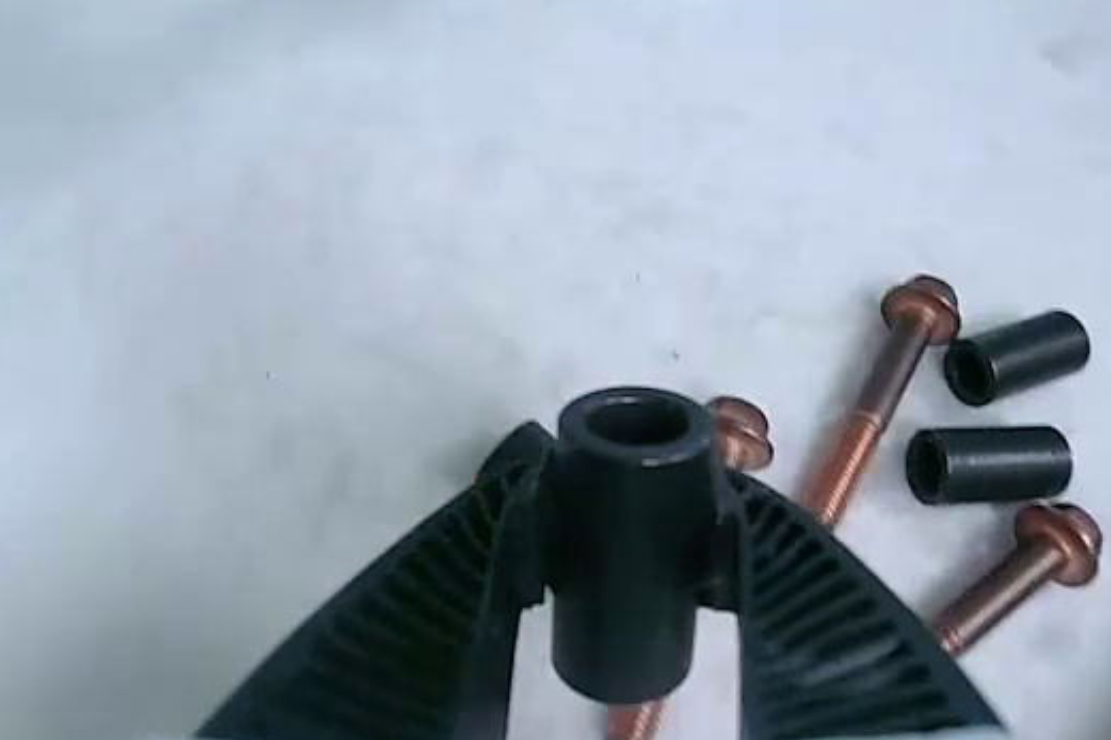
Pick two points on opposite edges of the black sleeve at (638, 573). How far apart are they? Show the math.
Actual size ≈ 4.2 cm
Edge pixels: (638, 389), (638, 702)
Size in the image = 702 - 389 = 313 px
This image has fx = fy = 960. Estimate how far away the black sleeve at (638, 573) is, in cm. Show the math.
Depth = focal length × actual size / size in the image = 960 × 4.2 / 313 = 12.9 cm
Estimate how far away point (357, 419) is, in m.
0.207
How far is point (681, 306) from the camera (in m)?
0.249
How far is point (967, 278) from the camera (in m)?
0.282
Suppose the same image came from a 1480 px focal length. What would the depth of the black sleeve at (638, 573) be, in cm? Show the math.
Depth = focal length × actual size / size in the image = 1480 × 4.2 / 313 = 19.9 cm
